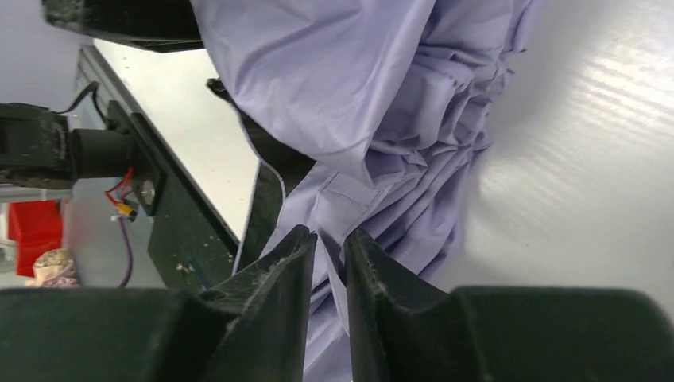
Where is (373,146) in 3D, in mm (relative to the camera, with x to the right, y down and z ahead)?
(16, -17, 135)

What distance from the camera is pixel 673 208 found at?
4.87 inches

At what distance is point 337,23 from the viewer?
4.51 inches

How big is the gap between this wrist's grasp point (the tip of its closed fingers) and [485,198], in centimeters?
8.0

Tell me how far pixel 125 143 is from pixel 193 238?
17.5cm

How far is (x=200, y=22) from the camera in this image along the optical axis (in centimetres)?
12.7

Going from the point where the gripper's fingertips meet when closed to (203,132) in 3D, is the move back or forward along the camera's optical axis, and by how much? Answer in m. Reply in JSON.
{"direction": "forward", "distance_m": 0.198}

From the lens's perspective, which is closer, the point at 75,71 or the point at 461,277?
the point at 461,277

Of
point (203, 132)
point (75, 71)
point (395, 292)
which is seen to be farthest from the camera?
point (75, 71)

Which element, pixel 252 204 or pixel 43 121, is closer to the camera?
pixel 252 204

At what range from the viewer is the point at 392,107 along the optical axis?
0.440 ft

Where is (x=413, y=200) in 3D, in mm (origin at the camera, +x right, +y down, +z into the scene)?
(37, 5, 160)

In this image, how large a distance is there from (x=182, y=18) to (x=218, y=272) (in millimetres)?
255

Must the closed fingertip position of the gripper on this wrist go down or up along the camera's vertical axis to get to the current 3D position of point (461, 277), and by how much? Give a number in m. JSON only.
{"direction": "down", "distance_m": 0.027}

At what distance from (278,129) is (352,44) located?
0.128 feet

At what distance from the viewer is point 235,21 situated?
0.12 meters

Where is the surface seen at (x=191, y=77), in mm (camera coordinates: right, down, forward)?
(-148, -117, 355)

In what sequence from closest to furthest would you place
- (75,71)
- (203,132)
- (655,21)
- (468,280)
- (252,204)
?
(655,21)
(468,280)
(252,204)
(203,132)
(75,71)

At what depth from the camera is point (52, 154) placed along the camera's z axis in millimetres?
364

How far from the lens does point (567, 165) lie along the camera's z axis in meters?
0.14

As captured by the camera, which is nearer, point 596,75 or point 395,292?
point 395,292

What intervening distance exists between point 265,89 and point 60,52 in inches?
26.46

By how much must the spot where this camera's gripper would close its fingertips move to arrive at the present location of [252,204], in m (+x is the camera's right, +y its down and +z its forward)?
(-0.064, -0.006, 0.129)

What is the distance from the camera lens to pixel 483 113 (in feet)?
0.51

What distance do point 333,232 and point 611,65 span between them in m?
0.13

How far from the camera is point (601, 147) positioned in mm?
136

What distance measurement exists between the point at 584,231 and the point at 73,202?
2.862ft
